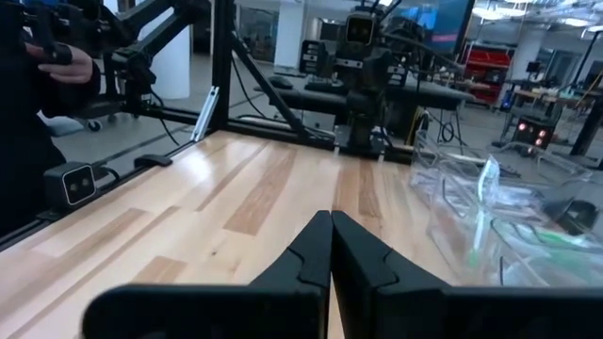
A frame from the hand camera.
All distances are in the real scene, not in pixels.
- From point [174, 54], how far is point [518, 28]?
- 482.4 cm.
- Give me the depth of point [400, 18].
- 73.3 cm.
- depth of point [196, 264]
- 33.1 cm.
- Need the closer of point [186, 146] and point [379, 266] to the camera.
- Point [379, 266].
